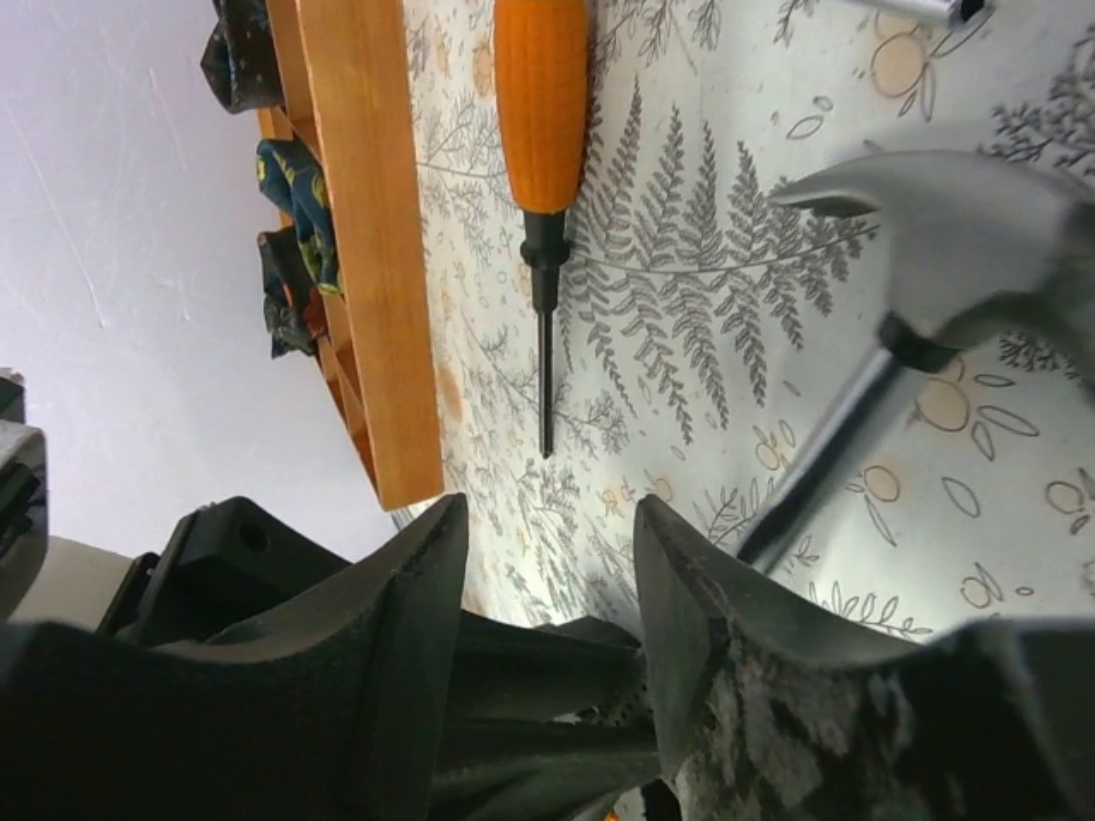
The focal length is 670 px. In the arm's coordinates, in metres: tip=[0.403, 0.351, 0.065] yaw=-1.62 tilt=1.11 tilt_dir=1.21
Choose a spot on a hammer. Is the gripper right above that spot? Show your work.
Hammer: pixel (994, 238)
Where the gripper would land: (755, 430)
Gap right in the picture ≈ 0.048 m
Gap up in the picture ≈ 0.067 m
Picture right, in the arm's axes = (cos(yaw), sin(yaw)) = (cos(-1.62), sin(-1.62)) = (-0.049, -0.999)
Picture up, in the arm's axes = (-sin(yaw), cos(yaw)) = (0.999, -0.049)
Move = gap right × picture right + gap up × picture up = 0.048 × (-0.049, -0.999) + 0.067 × (0.999, -0.049) = (0.065, -0.051) m
New position = tip + move = (0.403, 0.351) + (0.065, -0.051) = (0.468, 0.300) m
Distance to move = √(0.065² + (-0.051)²) = 0.083 m
Lined up (within 0.02 m)? 0.083 ≥ 0.02, so no
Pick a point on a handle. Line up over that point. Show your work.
Handle: pixel (541, 35)
Where the gripper would land: (755, 430)
Gap right in the picture ≈ -0.078 m
Gap up in the picture ≈ 0.085 m
Picture right, in the arm's axes = (cos(yaw), sin(yaw)) = (cos(-1.62), sin(-1.62)) = (-0.049, -0.999)
Picture up, in the arm's axes = (-sin(yaw), cos(yaw)) = (0.999, -0.049)
Move = gap right × picture right + gap up × picture up = -0.078 × (-0.049, -0.999) + 0.085 × (0.999, -0.049) = (0.089, 0.074) m
New position = tip + move = (0.403, 0.351) + (0.089, 0.074) = (0.492, 0.425) m
Distance to move = √(0.089² + 0.074²) = 0.116 m
Lined up to begin with (within 0.02 m)? 0.116 ≥ 0.02, so no
